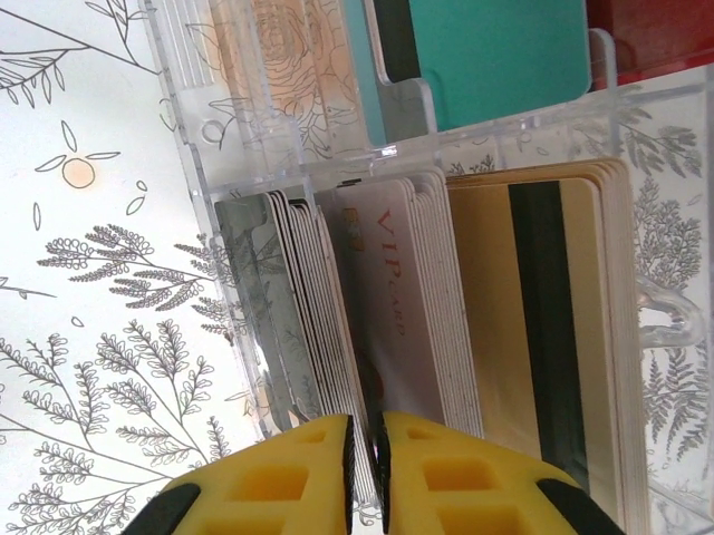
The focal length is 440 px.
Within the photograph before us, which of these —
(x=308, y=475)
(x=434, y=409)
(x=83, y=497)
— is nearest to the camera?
(x=308, y=475)

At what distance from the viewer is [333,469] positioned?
0.07 meters

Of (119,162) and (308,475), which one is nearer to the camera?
(308,475)

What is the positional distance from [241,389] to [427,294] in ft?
0.35

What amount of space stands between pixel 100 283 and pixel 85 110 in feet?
0.18

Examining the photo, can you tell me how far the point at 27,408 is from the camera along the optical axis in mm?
144

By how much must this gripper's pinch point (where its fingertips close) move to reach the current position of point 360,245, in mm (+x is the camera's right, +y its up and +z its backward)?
(-1, 41, -7)

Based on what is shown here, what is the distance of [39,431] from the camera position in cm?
14.6

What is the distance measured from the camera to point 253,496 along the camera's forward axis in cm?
6.8

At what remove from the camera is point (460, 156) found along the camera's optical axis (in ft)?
0.57

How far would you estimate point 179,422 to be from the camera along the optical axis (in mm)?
159

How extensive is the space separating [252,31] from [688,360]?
0.860ft

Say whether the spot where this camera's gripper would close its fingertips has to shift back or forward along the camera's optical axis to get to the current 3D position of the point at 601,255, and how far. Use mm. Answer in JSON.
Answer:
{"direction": "back", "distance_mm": 17}

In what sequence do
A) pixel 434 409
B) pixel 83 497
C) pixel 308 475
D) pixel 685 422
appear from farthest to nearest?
pixel 685 422, pixel 83 497, pixel 434 409, pixel 308 475

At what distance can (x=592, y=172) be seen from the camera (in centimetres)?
7.6

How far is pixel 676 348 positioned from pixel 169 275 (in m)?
0.25

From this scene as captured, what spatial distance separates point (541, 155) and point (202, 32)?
0.457 feet

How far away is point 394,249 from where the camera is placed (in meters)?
0.09

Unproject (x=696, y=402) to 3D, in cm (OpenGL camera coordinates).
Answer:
(18.5, -7.5, -23.7)

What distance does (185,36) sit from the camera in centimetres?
14.0

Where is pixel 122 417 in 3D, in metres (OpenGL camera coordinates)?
(-0.084, -0.053, -0.153)

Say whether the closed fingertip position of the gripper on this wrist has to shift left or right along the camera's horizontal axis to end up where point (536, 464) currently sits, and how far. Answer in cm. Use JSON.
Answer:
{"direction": "right", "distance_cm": 2.6}

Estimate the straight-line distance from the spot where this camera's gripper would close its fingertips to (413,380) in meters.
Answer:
0.01

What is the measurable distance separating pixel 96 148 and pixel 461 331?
0.13 m

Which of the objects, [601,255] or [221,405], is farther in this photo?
[221,405]

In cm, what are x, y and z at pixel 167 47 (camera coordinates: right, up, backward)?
(-6.2, 7.1, -13.9)
